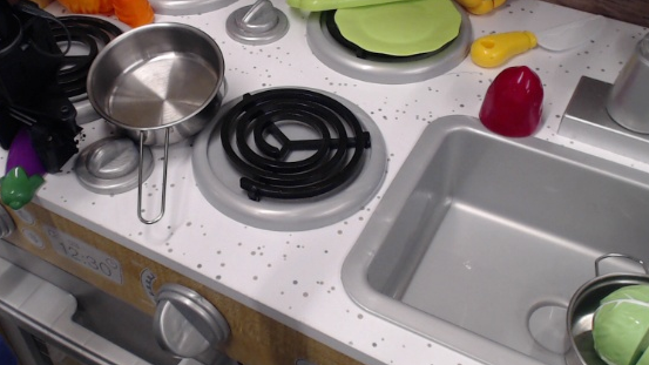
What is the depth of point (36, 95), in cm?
45.3
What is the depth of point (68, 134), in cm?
45.6
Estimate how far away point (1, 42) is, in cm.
41.7
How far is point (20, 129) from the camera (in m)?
0.52
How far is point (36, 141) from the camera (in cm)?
46.3
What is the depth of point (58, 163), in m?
0.48
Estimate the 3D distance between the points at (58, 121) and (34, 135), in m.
0.02
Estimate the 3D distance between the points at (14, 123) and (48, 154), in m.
0.06
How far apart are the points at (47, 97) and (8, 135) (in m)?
0.08
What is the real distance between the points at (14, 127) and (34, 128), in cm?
6.4
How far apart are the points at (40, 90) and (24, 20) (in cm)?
4.7
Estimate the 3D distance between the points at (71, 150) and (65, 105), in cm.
6.2
